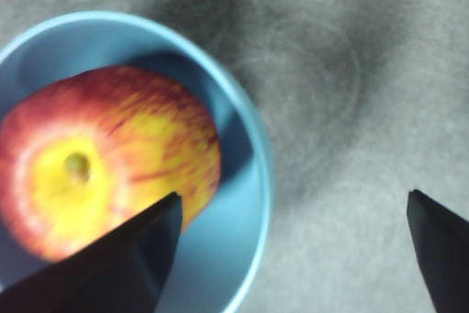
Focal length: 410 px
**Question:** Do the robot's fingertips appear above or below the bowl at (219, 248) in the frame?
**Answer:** Above

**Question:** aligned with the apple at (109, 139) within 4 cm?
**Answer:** No

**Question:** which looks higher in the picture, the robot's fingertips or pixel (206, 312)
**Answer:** The robot's fingertips

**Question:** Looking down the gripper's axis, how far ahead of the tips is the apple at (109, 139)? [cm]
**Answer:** Roughly 1.5 cm

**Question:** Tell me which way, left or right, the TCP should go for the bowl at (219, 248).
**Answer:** Left

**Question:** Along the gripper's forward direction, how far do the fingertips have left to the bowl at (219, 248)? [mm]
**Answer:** Roughly 33 mm

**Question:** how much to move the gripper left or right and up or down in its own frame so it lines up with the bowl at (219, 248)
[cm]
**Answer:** 3.1 cm left, 4.4 cm down

